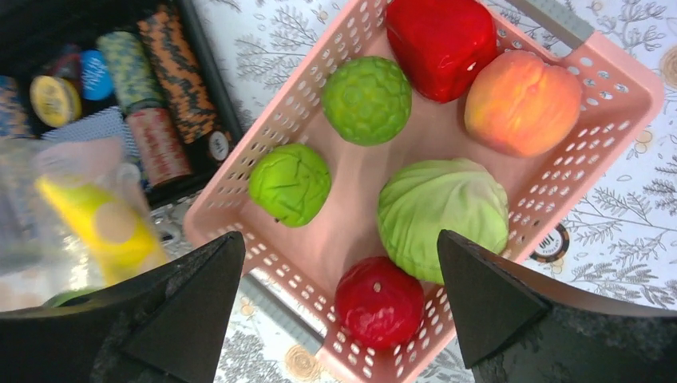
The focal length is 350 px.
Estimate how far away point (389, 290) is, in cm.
25.6
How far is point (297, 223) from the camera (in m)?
0.284
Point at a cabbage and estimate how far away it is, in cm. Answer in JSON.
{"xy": [443, 195], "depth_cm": 23.6}
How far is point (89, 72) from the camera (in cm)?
34.7
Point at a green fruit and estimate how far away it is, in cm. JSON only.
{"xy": [367, 88], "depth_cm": 25.6}
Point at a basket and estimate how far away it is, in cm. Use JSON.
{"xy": [304, 255], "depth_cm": 33.9}
